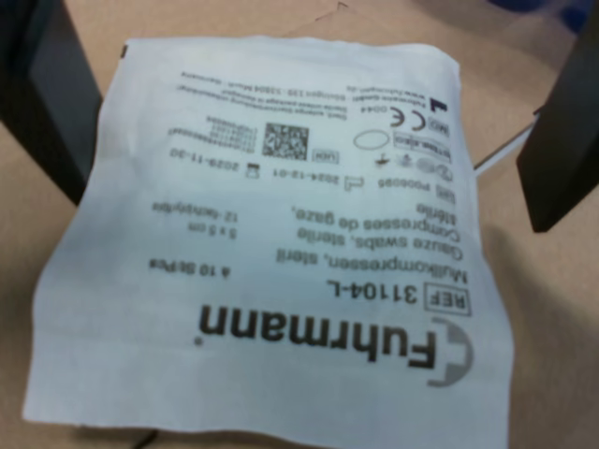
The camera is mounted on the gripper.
Q1. Can you tell me which is farther away, point <218, 23> or point <463, 195>?
A1. Point <218, 23>.

Q2. distance from camera to point <40, 378> (millimeters)?
A2. ~82 millimeters.

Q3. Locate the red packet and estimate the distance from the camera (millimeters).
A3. The camera can't see the red packet from here.

Q4. I want to know how far the white cotton packet @ <280, 281> is from the camera. (Unit: millimeters)
A4. ~89 millimeters.

